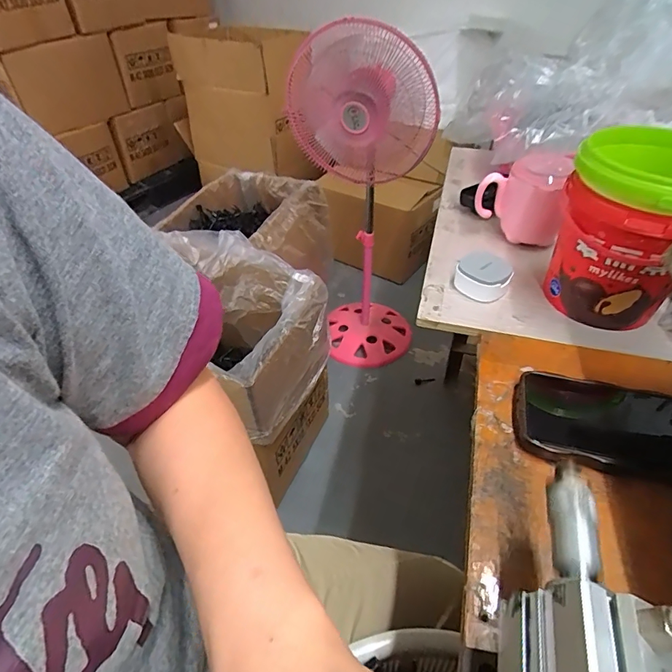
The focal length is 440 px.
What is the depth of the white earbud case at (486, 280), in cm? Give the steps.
Opposite edges: (456, 264), (508, 286)
True size ≈ 6.1 cm
Apparent size = sqrt((508 - 456)^2 + (286 - 264)^2) = 56 px
Distance from the camera = focal length * true size / apparent size = 440 * 6.1 / 56 = 47.9 cm
